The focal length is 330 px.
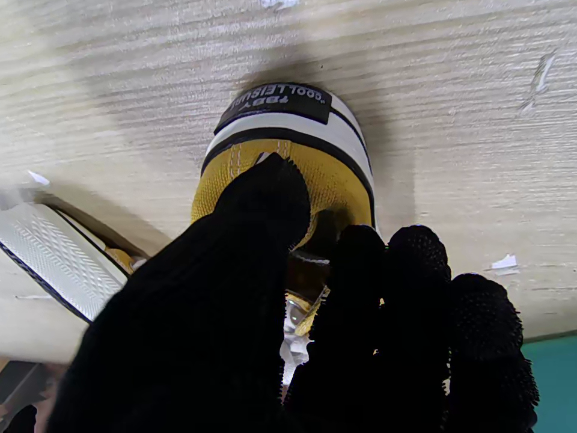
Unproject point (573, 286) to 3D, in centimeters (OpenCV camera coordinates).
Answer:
(19.2, 4.7, 20.2)

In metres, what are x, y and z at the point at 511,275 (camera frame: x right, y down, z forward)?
(0.149, 0.039, 0.205)

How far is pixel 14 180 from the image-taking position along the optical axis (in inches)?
8.38

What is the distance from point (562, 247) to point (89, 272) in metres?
0.282

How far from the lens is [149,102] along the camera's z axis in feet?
0.481

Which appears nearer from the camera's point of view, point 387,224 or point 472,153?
point 472,153

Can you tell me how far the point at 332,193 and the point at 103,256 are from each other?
177mm

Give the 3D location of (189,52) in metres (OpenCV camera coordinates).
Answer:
(-0.035, -0.059, 0.125)

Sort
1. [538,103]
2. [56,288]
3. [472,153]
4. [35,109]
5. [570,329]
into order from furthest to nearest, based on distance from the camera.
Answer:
[570,329], [56,288], [35,109], [472,153], [538,103]

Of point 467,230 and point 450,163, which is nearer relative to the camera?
point 450,163

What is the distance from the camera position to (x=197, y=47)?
12.2cm

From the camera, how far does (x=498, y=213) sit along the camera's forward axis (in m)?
0.163

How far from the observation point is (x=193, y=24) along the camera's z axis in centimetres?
11.6

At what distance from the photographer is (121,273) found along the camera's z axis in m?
0.228

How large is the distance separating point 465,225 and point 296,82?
12.1 cm

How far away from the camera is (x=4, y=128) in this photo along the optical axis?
0.579 ft

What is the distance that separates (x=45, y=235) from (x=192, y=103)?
13.1cm

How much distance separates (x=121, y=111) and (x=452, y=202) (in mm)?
162

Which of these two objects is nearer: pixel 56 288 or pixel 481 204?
pixel 481 204

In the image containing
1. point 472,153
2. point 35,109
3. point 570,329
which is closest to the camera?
point 472,153

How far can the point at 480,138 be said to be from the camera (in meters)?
0.130

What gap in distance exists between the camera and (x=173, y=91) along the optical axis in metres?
0.140
